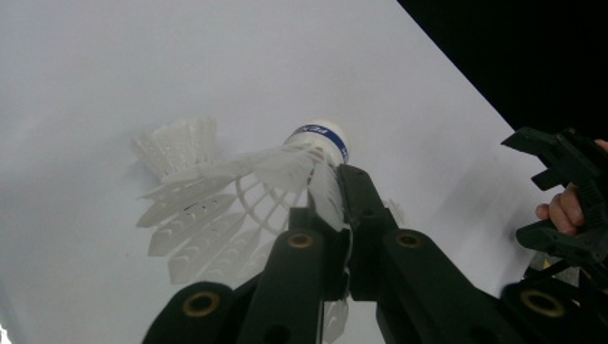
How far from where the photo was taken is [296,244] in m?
0.07

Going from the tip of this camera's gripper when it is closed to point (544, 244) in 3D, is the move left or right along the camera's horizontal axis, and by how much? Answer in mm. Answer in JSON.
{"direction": "right", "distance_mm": 168}

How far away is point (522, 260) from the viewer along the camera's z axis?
35.2cm

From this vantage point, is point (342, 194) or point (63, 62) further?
point (63, 62)

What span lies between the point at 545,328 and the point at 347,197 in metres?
0.05

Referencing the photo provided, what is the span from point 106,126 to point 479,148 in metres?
0.42

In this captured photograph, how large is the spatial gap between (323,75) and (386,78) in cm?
9.4

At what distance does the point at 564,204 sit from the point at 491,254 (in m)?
0.09

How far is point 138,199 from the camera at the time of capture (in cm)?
22.9

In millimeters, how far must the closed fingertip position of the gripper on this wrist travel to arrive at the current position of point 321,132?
52

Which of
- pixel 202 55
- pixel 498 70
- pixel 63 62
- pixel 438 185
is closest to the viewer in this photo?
pixel 63 62

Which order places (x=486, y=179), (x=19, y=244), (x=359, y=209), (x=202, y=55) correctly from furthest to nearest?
(x=486, y=179) > (x=202, y=55) > (x=19, y=244) > (x=359, y=209)

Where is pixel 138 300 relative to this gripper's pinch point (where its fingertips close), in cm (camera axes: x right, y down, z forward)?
(-11.9, 7.9, 9.1)

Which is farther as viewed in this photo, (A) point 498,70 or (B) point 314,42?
(A) point 498,70

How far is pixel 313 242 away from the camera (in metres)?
0.07

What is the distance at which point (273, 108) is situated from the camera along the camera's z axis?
0.31m

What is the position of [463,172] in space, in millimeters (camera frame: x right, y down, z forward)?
(196, 2, 377)

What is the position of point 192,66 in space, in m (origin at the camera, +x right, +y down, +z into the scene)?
(-0.105, -0.100, 0.295)

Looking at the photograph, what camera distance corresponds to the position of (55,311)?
185mm

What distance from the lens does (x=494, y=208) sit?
1.214ft

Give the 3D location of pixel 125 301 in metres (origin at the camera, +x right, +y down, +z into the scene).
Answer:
(-0.116, 0.085, 0.200)

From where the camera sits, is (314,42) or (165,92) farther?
(314,42)

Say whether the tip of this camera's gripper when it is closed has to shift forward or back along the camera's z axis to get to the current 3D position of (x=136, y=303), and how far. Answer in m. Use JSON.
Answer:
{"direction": "forward", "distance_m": 0.090}

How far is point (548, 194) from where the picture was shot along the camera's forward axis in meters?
0.42

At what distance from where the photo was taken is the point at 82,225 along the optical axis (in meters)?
0.21

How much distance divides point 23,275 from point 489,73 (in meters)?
0.81

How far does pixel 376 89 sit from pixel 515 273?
261 millimetres
